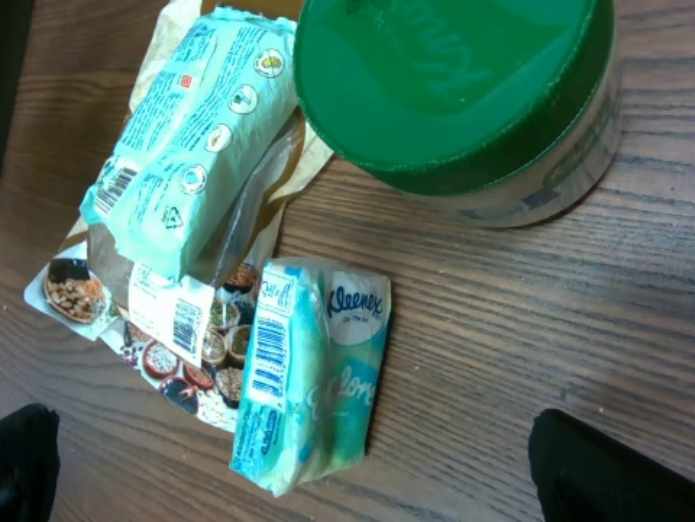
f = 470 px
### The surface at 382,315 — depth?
~0.177 m

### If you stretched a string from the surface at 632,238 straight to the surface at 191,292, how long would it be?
~0.162 m

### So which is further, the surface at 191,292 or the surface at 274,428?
The surface at 191,292

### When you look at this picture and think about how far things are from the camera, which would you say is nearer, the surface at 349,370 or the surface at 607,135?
The surface at 607,135

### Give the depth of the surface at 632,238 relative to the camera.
~0.150 m

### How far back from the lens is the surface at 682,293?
~0.143 m

